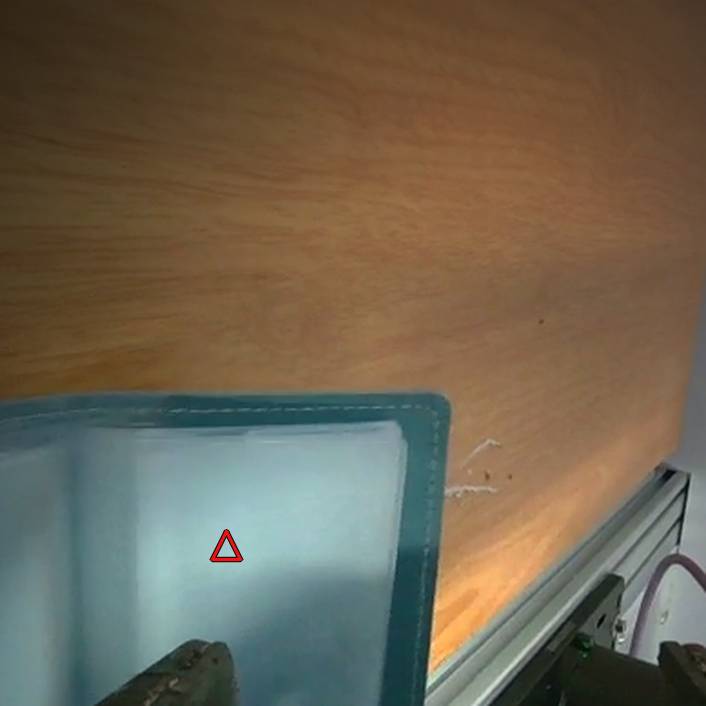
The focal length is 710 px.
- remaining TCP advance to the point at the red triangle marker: 6.1 centimetres.
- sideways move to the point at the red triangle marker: Left 5.0 centimetres.
